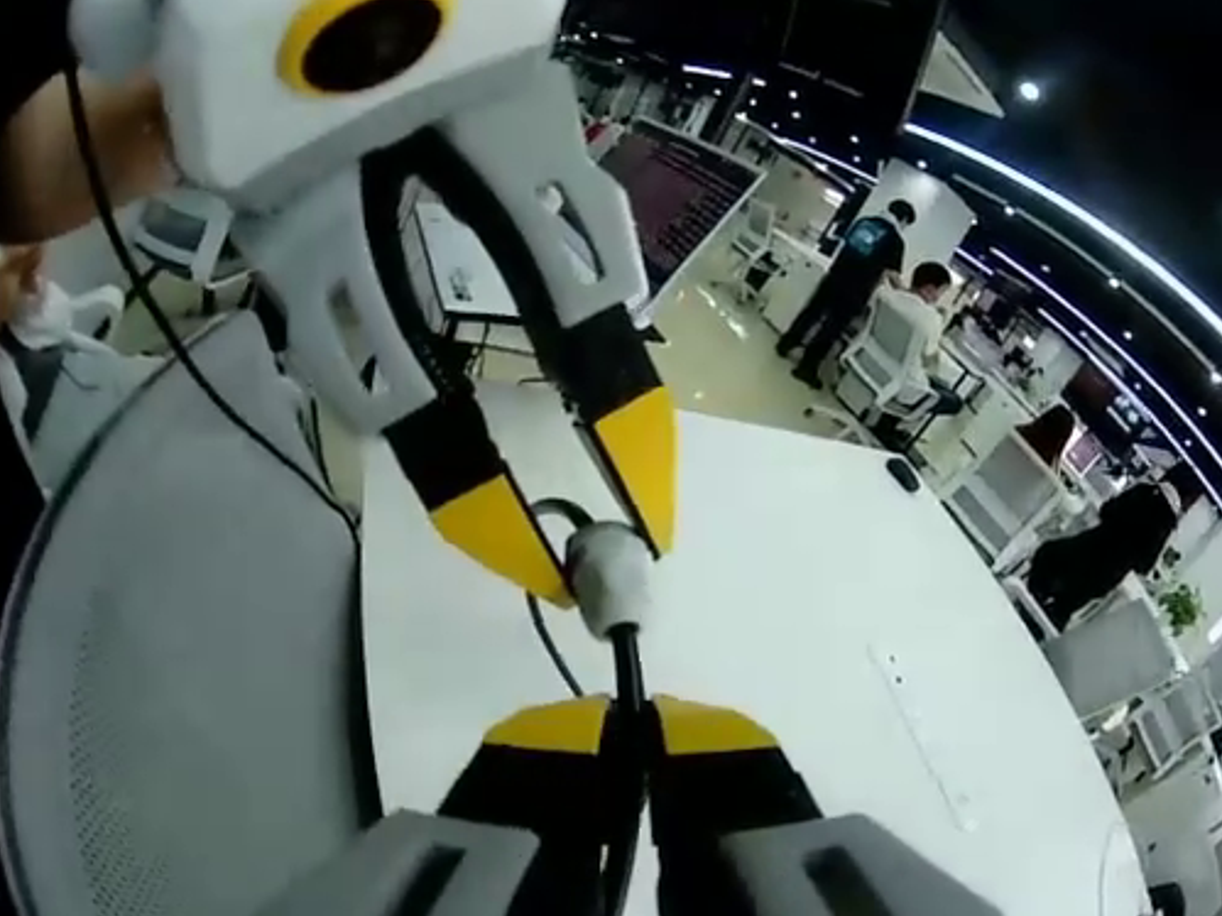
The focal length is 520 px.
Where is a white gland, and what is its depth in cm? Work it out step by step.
Pixel: (608, 579)
Opposite edges: (574, 592), (651, 561)
Span in the image = sqrt((651 - 574)^2 + (592 - 561)^2) = 83 px
Real span: about 2.1 cm
Distance from the camera = focal length * real span / span in the image = 520 * 2.1 / 83 = 13.2 cm
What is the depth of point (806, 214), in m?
5.055
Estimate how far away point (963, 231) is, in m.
4.835
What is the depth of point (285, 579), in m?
0.266
